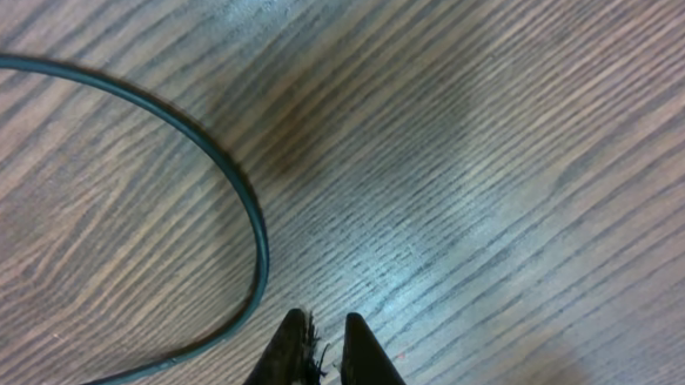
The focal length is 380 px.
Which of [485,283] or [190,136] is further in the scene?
[485,283]

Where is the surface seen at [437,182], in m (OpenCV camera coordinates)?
(0.033, -0.003, 0.131)

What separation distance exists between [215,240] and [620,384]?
190 mm

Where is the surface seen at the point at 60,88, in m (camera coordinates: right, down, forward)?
(-0.085, -0.031, 0.112)

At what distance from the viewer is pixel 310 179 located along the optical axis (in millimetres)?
128

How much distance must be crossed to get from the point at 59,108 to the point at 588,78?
165mm

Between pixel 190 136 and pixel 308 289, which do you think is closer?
pixel 190 136

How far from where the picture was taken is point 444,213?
0.447ft

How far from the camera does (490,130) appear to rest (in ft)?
0.413

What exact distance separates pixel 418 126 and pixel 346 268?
5.8 centimetres

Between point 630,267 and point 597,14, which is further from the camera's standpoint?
point 630,267

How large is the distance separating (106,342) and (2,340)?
0.127 ft

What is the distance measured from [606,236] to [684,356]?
80 mm

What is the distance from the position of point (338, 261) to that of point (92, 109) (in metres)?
0.095

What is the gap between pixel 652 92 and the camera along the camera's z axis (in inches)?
4.90

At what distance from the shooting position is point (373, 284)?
14.5cm

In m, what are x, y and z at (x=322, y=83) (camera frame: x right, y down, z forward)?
(-0.006, -0.033, 0.117)

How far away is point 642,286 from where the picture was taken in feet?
0.507

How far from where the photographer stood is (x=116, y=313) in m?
0.143

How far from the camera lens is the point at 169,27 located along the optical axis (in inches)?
4.25

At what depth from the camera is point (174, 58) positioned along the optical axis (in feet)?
0.364
